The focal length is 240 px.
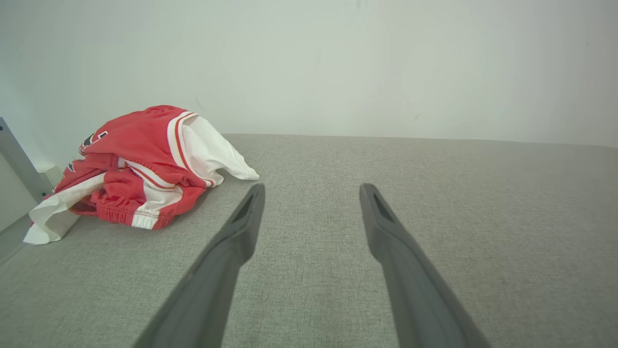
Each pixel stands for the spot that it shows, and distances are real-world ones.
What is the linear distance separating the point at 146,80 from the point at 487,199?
78.2cm

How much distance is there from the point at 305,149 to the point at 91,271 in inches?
12.37

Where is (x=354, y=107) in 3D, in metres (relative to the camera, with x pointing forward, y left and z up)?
(0.623, -0.120, 0.206)

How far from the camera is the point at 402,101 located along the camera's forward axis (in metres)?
0.608

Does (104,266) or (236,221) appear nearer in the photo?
(236,221)

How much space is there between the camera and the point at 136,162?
0.247 meters

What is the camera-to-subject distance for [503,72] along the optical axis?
0.557 metres

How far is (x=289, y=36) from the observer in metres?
0.543

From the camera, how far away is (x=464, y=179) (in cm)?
32.2

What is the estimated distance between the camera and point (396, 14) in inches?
20.03

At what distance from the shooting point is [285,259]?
22.1 centimetres

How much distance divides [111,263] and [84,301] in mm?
38

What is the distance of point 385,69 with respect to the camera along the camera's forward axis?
570 millimetres

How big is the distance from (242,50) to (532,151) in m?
0.640

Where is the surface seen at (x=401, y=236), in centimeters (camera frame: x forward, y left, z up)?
(7.7, -3.0, -1.7)

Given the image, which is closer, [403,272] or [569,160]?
[403,272]

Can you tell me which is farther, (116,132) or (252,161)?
(252,161)

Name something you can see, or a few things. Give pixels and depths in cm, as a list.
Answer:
- garment (140, 165): 24.9 cm
